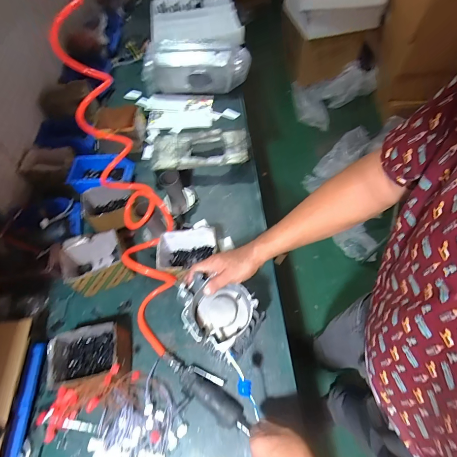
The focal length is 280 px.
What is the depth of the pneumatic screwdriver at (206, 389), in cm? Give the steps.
Opposite edges: (166, 351), (250, 431)
Physical size across the view ≈ 24.4 cm
Size in pixels = √((250 − 166)² + (431 − 351)²) = 116 px
Depth = focal length × physical size / size in pixels = 280 × 24.4 / 116 = 58.9 cm
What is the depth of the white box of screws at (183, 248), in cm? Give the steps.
Opposite edges: (156, 254), (217, 245)
Physical size across the view ≈ 16.2 cm
Size in pixels = √((217 − 156)² + (254 − 245)²) = 62 px
Depth = focal length × physical size / size in pixels = 280 × 16.2 / 62 = 73.2 cm
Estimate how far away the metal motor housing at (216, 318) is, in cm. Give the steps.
Opposite edges: (180, 284), (252, 340)
Physical size across the view ≈ 16.7 cm
Size in pixels = √((252 − 180)² + (340 − 284)²) = 91 px
Depth = focal length × physical size / size in pixels = 280 × 16.7 / 91 = 51.4 cm
